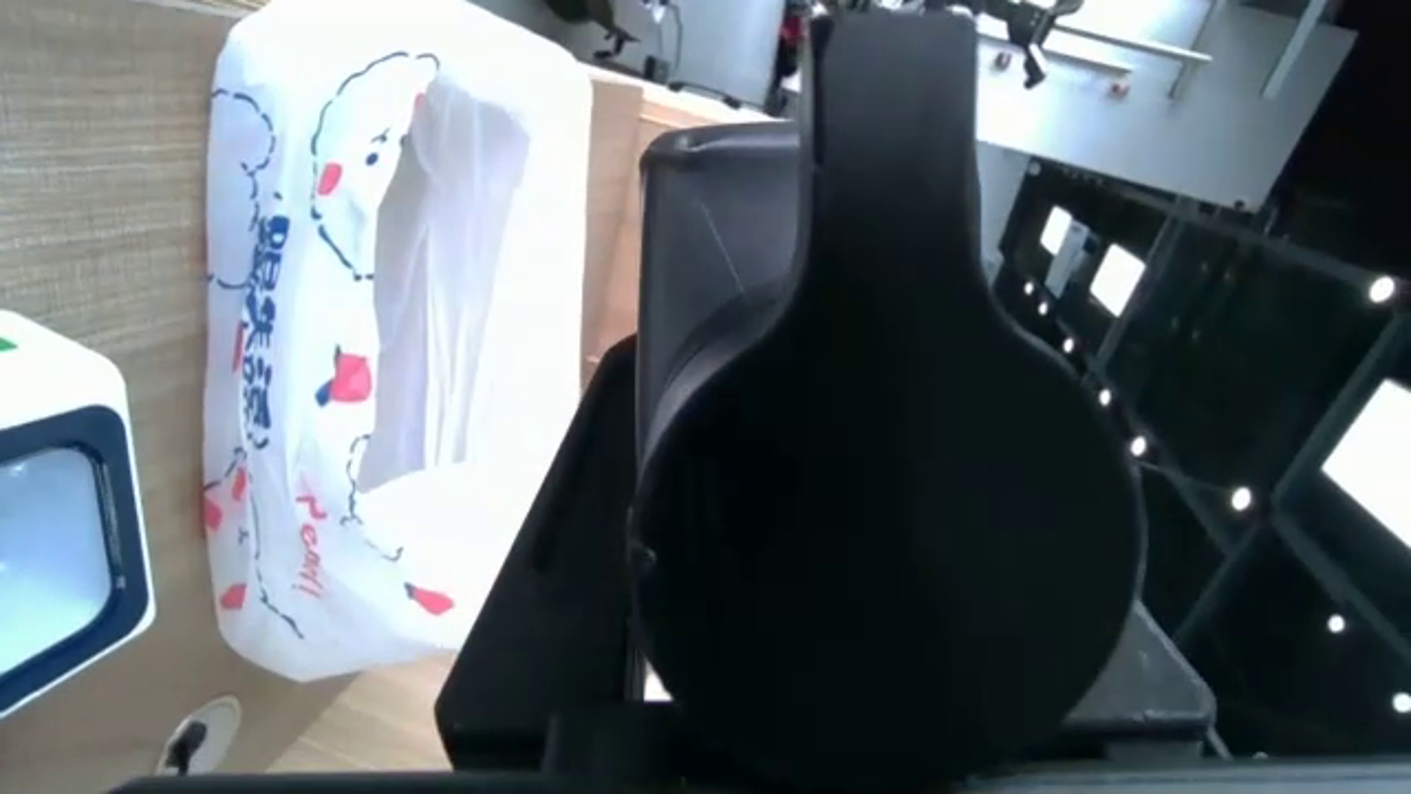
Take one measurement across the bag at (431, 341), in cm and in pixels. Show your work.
Physical size ≈ 20.6 cm
Endpoints: (210, 338), (578, 343)
Size in pixels = √((578 − 210)² + (343 − 338)²) = 368 px
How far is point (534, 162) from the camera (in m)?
0.428
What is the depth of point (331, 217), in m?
0.279
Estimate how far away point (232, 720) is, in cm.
46.4
